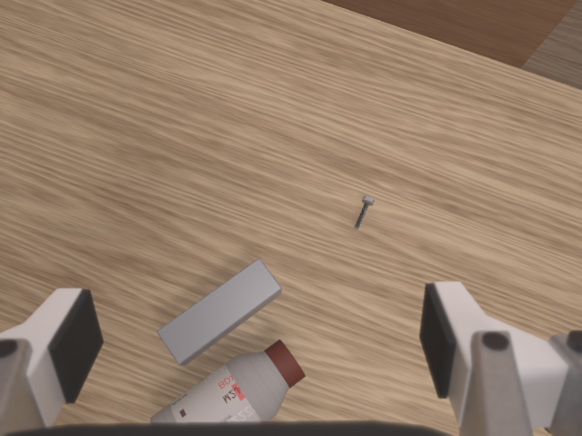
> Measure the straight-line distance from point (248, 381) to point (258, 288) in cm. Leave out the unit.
6.2
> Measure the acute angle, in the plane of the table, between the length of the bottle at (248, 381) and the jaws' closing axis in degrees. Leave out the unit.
35
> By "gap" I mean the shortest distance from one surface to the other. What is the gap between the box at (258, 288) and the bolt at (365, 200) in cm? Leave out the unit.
7.6
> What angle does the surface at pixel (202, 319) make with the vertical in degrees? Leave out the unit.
90
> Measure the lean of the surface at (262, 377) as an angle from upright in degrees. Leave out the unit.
61
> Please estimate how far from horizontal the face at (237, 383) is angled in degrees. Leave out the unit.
19
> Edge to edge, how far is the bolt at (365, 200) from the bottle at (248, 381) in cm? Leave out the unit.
10.3
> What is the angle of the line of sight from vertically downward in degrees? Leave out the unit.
17
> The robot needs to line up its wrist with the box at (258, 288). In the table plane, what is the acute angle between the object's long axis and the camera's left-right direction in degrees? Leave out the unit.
37
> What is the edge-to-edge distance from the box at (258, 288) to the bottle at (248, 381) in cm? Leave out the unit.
1.6
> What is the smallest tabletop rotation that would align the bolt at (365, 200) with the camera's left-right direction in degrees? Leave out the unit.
66
